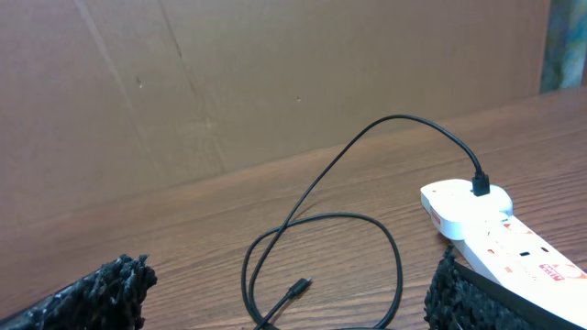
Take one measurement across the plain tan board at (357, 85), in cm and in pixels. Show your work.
True size ≈ 67.8 cm
Edge pixels: (196, 85), (537, 85)
Size in the image = 537 - 196 = 341 px
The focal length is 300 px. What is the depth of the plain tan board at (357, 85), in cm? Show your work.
Depth = focal length × true size / size in the image = 300 × 67.8 / 341 = 59.6 cm
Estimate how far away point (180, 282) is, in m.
0.380
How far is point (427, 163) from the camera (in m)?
0.473
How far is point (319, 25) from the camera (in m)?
0.539
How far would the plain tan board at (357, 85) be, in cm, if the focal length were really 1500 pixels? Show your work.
Depth = focal length × true size / size in the image = 1500 × 67.8 / 341 = 298.2 cm
